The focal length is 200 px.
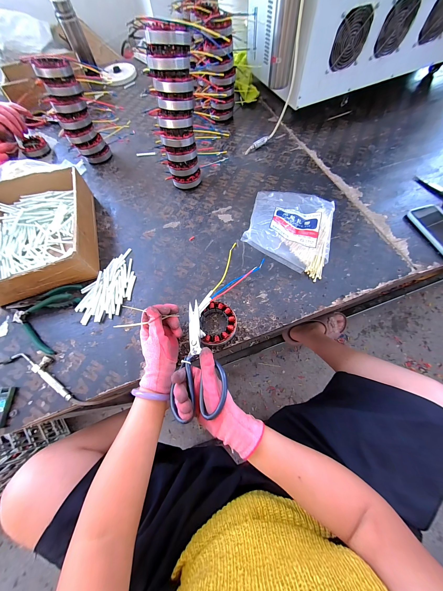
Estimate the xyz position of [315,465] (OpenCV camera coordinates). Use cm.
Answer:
(13.2, 23.8, 28.4)

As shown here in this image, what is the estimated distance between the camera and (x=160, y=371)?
34.3cm

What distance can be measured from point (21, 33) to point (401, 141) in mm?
1569

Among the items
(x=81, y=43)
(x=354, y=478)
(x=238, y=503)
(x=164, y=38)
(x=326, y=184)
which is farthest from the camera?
(x=81, y=43)

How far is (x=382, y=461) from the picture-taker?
35.6cm

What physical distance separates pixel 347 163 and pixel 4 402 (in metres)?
1.015

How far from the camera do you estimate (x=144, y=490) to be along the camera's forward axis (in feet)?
0.966

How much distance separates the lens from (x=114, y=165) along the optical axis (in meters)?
0.671

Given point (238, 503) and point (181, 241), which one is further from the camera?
point (181, 241)

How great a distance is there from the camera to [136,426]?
307 millimetres

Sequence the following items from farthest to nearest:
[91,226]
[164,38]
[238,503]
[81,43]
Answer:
[81,43], [91,226], [164,38], [238,503]

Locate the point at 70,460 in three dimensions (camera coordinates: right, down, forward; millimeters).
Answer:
(-267, 292, 357)

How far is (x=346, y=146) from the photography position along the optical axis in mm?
651

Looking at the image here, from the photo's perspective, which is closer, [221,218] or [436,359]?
[221,218]

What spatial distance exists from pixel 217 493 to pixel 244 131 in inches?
39.40

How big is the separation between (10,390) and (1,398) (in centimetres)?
1.6

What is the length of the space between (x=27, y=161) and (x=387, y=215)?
99.7 cm

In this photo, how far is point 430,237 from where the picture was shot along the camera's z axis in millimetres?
473

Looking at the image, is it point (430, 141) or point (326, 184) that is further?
point (430, 141)

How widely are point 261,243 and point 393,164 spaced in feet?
1.798

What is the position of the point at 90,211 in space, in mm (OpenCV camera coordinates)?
(-345, -221, 533)

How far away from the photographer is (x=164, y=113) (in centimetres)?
48.6

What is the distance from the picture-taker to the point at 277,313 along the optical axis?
16.82 inches
